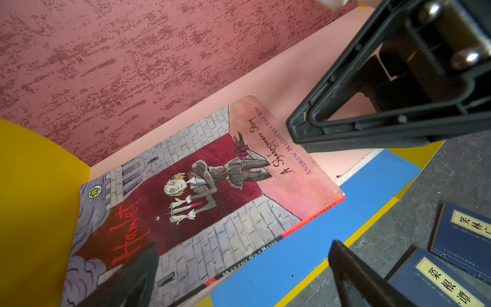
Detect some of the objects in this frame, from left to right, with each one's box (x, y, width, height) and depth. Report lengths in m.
- Hamlet book: [61, 96, 283, 211]; 0.143 m
- dark blue book: [388, 248, 103, 59]; 0.356 m

